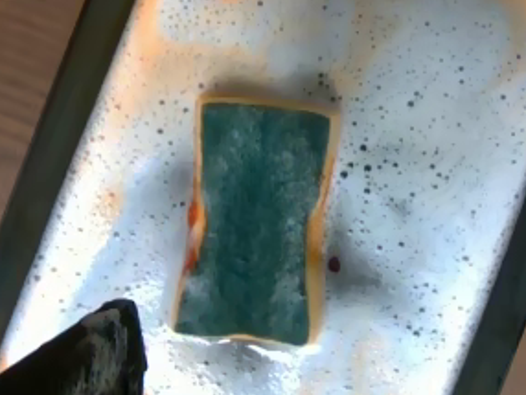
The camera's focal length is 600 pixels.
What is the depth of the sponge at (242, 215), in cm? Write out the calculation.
Real span ≈ 5.1 cm
Endpoints: (190, 209), (325, 226)
Span in the image = √((325 − 190)² + (226 − 209)²) = 136 px
Distance = focal length × real span / span in the image = 600 × 5.1 / 136 = 22.5 cm
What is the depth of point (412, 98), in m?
0.248
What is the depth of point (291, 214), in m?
0.221
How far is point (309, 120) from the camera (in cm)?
22.4
